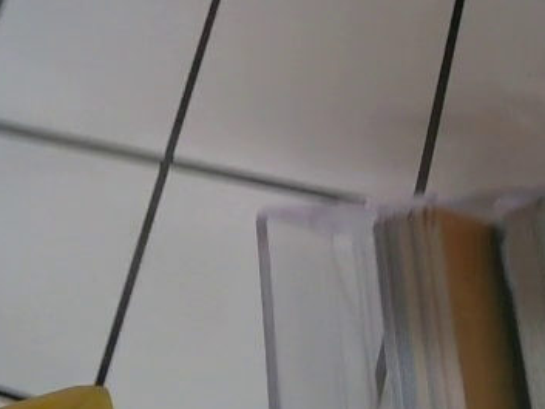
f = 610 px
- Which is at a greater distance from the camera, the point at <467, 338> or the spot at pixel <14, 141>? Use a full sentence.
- From the camera's viewpoint, the farther of the point at <467, 338> and the spot at pixel <14, 141> is the spot at pixel <14, 141>.
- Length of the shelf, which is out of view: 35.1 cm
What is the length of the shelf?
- The shelf is 35.1 cm long.
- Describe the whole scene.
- A white tiled surface with dark grout lines fills most of the view. At the lower right is a clear plastic container with a stack of thin grey, whitish and orange-brown layers standing in it. A bit of something yellow pokes in at the bottom left corner.
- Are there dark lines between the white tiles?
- Yes, dark lines run between the tiles.
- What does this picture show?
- It shows a clear plastic container holding thin, upright layers in grey, white and orange-brown, against a white tiled surface with dark lines.
